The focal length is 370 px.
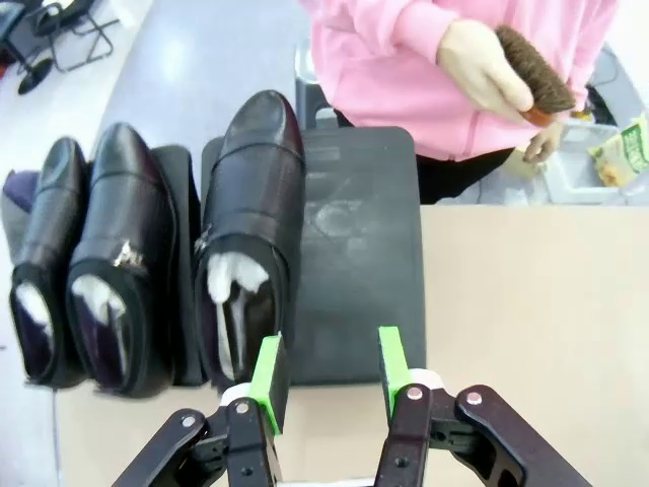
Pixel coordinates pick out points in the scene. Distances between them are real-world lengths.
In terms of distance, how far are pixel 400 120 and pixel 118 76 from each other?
6.678ft

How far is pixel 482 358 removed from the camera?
39.3 cm

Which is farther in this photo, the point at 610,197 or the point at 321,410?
the point at 610,197

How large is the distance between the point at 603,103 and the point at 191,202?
217.1cm

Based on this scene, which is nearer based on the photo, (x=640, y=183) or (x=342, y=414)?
(x=342, y=414)

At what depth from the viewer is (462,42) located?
0.951 feet

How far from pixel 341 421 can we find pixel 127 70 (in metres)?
2.234

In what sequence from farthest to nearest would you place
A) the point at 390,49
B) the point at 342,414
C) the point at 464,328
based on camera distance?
the point at 464,328 > the point at 342,414 > the point at 390,49

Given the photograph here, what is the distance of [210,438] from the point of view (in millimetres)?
88

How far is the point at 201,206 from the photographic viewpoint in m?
0.346

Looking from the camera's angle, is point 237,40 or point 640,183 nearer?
point 640,183

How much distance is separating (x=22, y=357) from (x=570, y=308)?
630mm

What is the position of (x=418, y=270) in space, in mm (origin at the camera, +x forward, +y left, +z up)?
(339, -84, -20)

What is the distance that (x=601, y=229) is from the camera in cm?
43.6

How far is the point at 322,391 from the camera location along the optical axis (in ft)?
1.277

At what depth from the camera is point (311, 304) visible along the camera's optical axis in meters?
0.341

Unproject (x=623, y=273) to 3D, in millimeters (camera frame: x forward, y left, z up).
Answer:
(415, -430, -35)

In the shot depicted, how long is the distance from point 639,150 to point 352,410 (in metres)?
1.632

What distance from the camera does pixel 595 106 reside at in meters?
1.513

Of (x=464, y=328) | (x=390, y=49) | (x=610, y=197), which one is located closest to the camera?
(x=390, y=49)

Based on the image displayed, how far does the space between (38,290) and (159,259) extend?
122mm

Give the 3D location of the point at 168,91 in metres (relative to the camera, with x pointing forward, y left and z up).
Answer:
(1.691, 0.839, 0.829)

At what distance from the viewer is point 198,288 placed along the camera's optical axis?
0.902 feet
